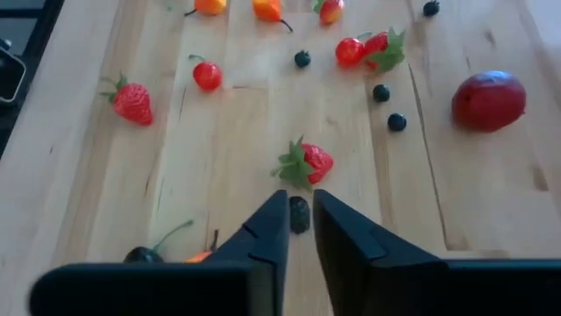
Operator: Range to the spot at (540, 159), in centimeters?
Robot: 22.7 cm
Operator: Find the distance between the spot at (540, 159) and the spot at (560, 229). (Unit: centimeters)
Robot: 5.5 cm
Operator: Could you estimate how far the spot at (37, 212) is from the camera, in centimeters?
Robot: 22.6 cm
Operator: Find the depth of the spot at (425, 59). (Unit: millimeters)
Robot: 268 mm
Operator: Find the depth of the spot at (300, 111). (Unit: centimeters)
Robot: 25.2 cm
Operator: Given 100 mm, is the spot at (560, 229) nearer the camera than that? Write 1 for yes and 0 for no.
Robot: 0
